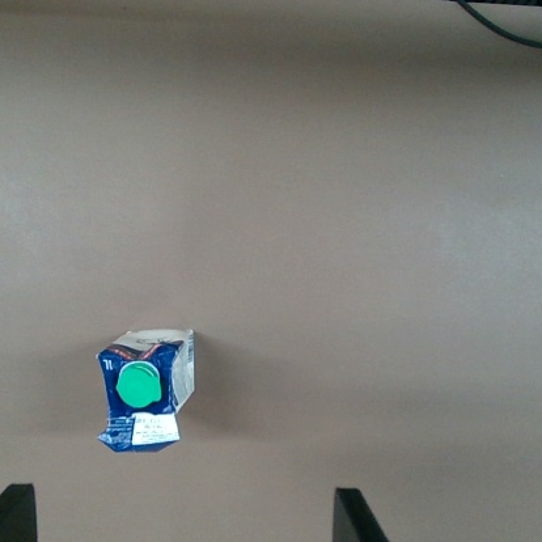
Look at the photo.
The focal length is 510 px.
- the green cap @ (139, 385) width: 0.032 metres.
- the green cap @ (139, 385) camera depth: 0.374 metres.
